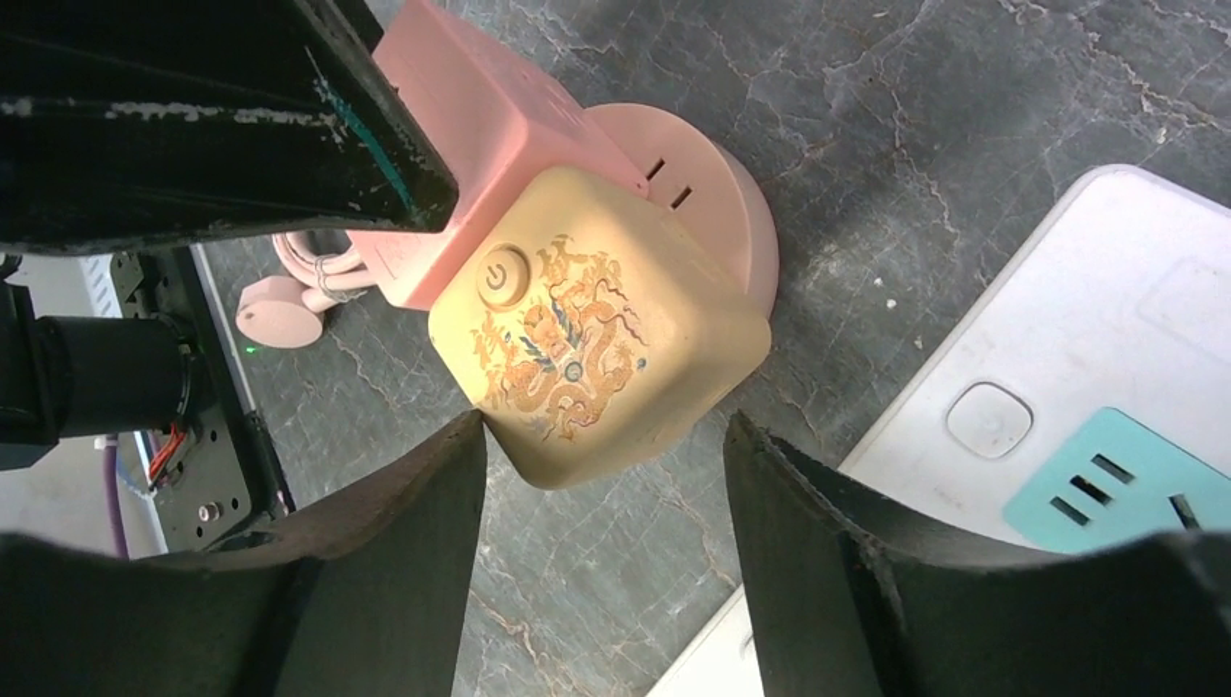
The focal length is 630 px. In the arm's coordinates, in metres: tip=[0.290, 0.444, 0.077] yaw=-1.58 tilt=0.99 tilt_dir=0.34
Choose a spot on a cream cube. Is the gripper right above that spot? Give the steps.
Cream cube: pixel (595, 341)
Where the gripper would land: (605, 421)
Offset right in the picture ≈ 0.008 m
Offset up in the picture ≈ 0.018 m
Picture right, in the arm's axes = (cos(yaw), sin(yaw)) = (cos(-1.58), sin(-1.58)) = (-0.009, -1.000)
Picture up, in the arm's axes = (-sin(yaw), cos(yaw)) = (1.000, -0.009)
Move = offset right · picture right + offset up · picture up = 0.008 · (-0.009, -1.000) + 0.018 · (1.000, -0.009) = (0.018, -0.008) m
New position = tip + move = (0.290, 0.444) + (0.018, -0.008) = (0.308, 0.436) m
Length of the move = √(0.018² + (-0.008)²) = 0.01970 m
Lined up (within 0.02 m)? 0.01970 < 0.02, so yes
